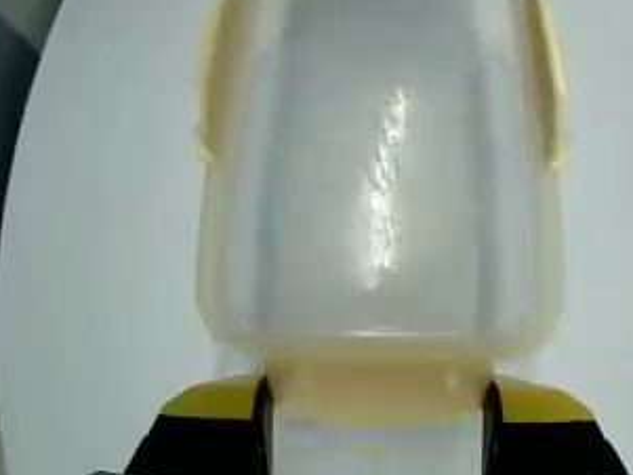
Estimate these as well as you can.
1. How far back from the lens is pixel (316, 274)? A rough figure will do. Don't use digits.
One hundred seventy-seven millimetres.
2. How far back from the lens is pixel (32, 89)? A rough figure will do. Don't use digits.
Two hundred fifty-three millimetres.
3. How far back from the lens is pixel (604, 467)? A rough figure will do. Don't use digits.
Sixty-one millimetres.
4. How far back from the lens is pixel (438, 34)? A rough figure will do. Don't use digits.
One hundred ninety-five millimetres.
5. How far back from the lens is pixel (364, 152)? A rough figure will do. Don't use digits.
One hundred eighty-five millimetres.
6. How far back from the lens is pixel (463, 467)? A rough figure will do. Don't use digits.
One hundred eighty-five millimetres.
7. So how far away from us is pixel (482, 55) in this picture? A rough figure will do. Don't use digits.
One hundred ninety millimetres.
